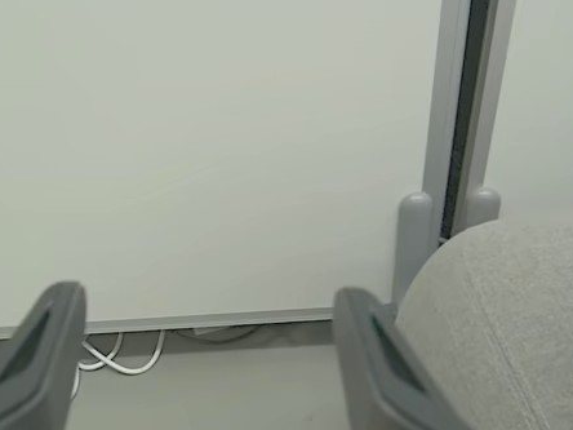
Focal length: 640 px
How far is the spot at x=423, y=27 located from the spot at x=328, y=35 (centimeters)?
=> around 10.1 cm
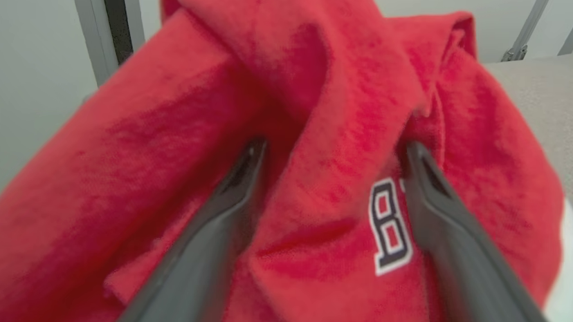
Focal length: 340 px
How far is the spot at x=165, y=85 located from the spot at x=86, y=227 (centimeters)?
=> around 3.5 cm
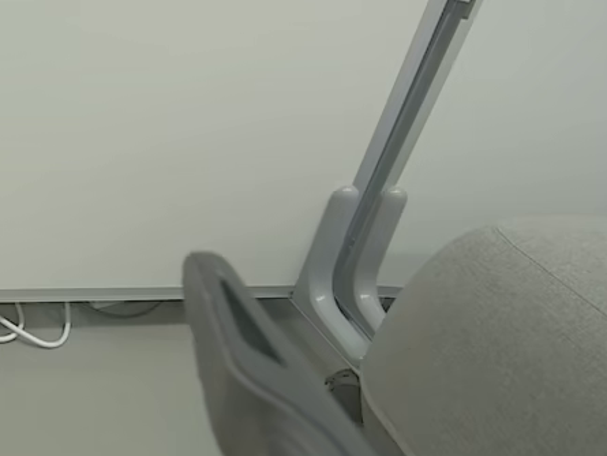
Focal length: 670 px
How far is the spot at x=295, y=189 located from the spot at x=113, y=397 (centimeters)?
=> around 35.5 cm
